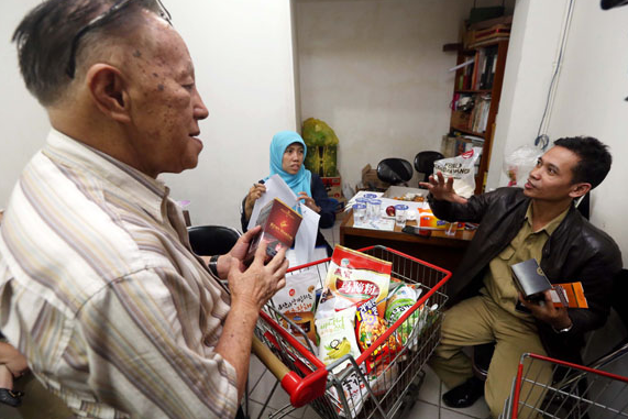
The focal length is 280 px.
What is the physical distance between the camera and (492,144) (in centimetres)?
275

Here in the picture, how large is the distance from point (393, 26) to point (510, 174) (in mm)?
2659

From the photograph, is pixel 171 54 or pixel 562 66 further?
pixel 562 66

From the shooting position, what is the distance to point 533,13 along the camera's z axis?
6.63 ft

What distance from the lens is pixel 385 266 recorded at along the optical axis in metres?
1.07

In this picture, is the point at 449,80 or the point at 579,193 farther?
the point at 449,80

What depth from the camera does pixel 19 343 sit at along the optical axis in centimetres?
45

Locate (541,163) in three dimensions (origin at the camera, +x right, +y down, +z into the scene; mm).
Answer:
(1062, -216, 1344)

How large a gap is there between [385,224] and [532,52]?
174cm

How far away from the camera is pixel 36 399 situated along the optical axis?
1188 mm

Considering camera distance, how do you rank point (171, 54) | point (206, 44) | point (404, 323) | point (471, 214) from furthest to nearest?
point (206, 44)
point (471, 214)
point (404, 323)
point (171, 54)

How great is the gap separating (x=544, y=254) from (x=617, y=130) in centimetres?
76

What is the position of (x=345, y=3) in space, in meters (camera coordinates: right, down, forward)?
(0.40, -2.62, 3.58)

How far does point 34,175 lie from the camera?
50 cm

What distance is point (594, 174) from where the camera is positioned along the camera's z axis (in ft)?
4.07

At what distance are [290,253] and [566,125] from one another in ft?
6.74

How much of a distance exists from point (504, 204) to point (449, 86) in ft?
9.51

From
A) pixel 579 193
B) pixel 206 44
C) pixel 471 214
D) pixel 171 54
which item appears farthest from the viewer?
pixel 206 44

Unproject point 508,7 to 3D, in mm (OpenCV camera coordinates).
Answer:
(2256, -2352, 3306)

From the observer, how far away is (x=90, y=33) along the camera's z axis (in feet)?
1.60

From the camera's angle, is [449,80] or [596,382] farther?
[449,80]

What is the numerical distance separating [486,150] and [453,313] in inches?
78.0

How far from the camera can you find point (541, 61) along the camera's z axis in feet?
6.88
